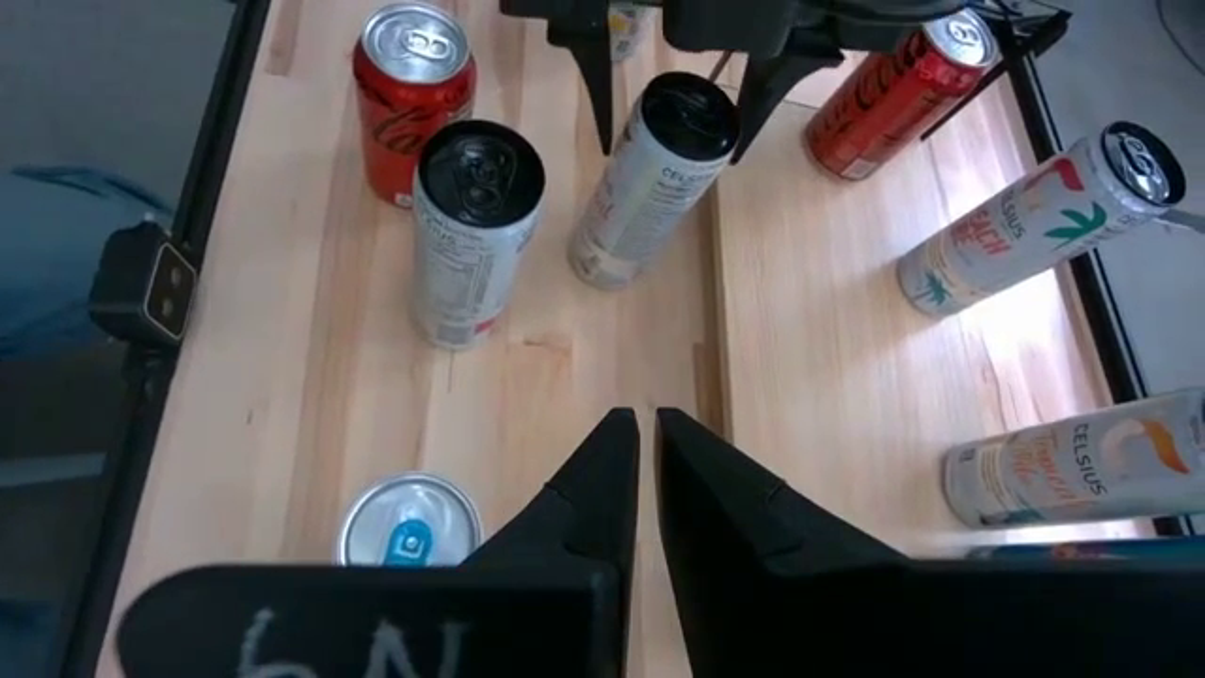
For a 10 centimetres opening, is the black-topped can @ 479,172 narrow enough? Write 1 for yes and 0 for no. 1
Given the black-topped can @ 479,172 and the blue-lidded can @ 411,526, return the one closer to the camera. Looks like the blue-lidded can.
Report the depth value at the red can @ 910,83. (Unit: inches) The camera is 15.0 inches from the red can @ 910,83.
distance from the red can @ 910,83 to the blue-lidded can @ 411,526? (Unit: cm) Roughly 38.4 centimetres in a straight line.
